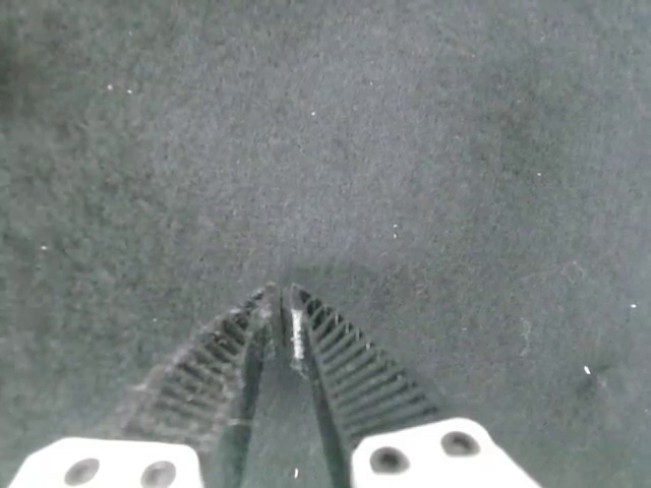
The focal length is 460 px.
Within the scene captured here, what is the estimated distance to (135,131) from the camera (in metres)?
0.119

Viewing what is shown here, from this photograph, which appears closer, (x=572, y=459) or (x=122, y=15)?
(x=122, y=15)

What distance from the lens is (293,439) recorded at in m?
0.131

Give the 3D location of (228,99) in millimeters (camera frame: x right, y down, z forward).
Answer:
(-28, -40, 125)

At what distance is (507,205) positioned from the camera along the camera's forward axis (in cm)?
15.4

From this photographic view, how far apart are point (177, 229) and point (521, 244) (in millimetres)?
111

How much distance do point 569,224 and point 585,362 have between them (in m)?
0.050

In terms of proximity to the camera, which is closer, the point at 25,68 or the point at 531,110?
the point at 25,68

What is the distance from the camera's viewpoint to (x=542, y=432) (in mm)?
161

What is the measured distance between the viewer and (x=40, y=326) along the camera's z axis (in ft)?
0.374

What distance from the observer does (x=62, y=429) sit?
0.116 m

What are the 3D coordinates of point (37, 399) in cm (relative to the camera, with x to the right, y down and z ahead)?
(-7.4, 3.9, 11.4)

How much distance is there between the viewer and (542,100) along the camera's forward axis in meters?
0.156

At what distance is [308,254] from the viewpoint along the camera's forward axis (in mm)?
134

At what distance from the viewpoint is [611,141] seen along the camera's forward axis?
6.50 inches

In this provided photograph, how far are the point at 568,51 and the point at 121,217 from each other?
15.3 centimetres

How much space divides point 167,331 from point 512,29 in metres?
0.143

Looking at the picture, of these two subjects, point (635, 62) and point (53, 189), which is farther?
point (635, 62)

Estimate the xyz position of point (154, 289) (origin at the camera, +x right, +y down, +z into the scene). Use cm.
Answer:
(-4.7, 1.2, 12.1)

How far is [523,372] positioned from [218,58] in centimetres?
13.9

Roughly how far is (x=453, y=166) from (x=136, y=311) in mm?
103
